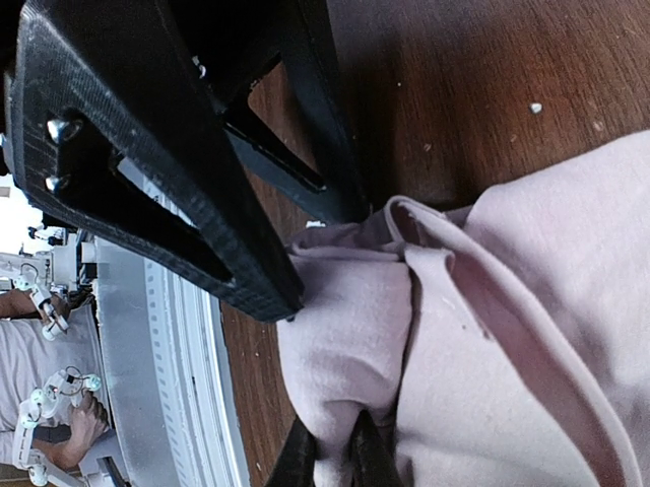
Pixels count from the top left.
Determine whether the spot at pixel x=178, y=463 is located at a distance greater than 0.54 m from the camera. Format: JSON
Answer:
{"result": false}
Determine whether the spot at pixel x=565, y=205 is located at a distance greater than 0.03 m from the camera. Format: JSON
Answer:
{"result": true}
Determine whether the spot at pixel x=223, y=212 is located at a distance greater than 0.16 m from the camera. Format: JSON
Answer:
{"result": false}
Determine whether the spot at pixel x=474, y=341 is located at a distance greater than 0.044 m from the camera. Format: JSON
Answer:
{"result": true}
